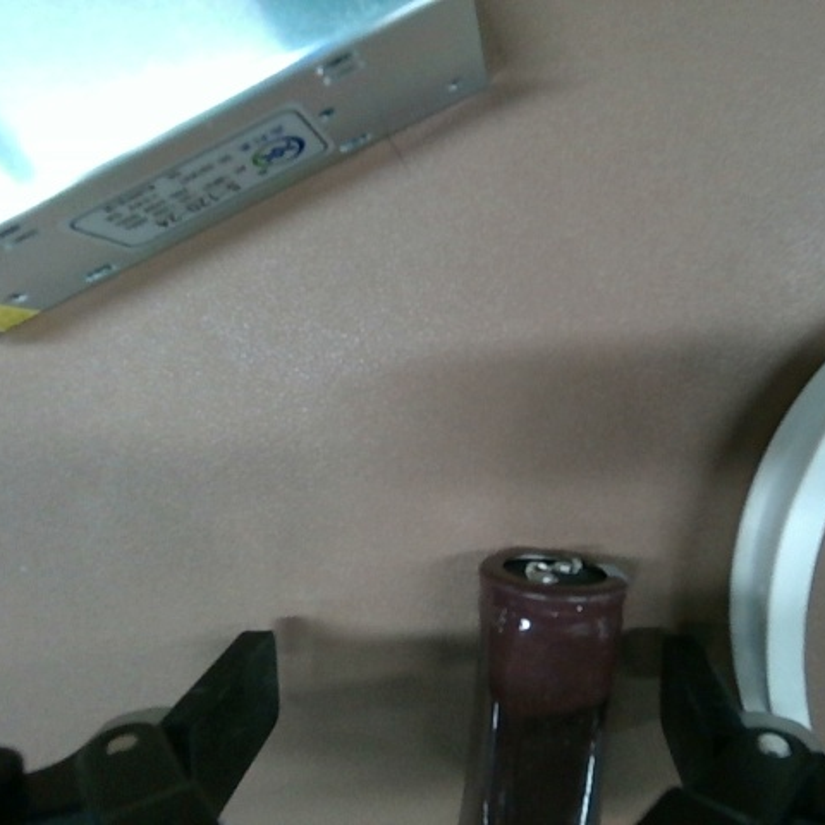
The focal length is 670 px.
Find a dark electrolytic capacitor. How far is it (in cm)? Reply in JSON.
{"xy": [549, 662], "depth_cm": 12.5}
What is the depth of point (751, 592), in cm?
13.4
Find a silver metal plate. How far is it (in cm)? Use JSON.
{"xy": [179, 121], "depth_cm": 11.0}
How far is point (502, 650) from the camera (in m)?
0.128
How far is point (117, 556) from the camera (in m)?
0.154
